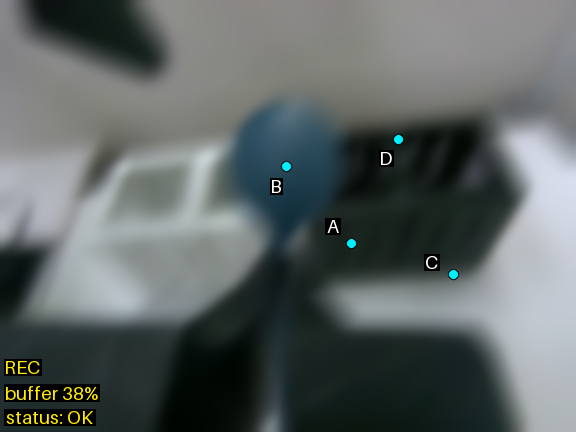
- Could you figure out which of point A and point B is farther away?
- Point A.
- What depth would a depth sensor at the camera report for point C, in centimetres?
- Around 38.7 cm.
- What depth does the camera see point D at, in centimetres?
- Around 33.8 cm.
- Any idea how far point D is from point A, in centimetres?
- Around 10.9 cm.
